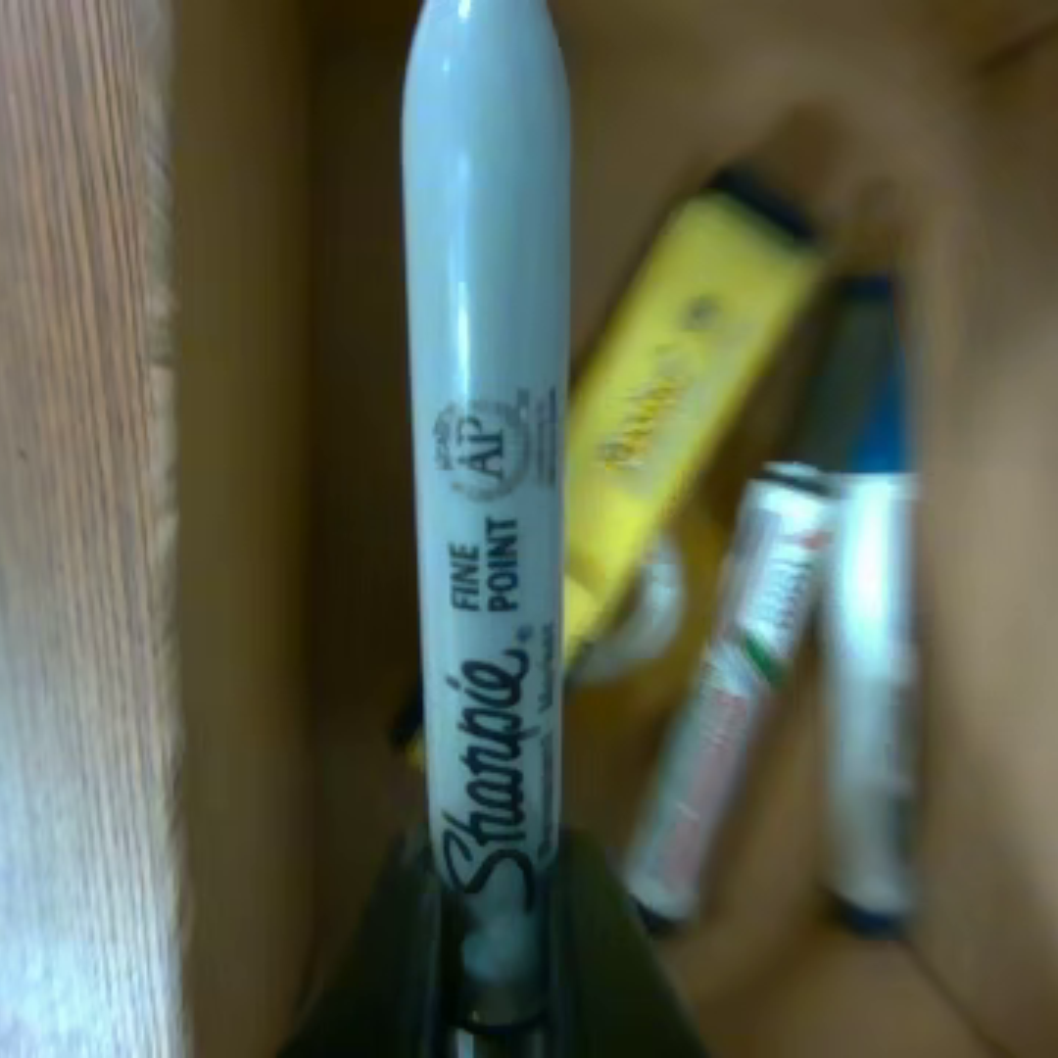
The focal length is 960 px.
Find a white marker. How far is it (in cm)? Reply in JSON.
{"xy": [489, 92], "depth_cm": 6.2}
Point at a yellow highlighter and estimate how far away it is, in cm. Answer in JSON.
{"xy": [730, 274], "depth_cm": 16.8}
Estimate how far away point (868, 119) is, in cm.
19.5
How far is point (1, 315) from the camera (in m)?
0.188
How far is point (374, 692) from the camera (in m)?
0.202
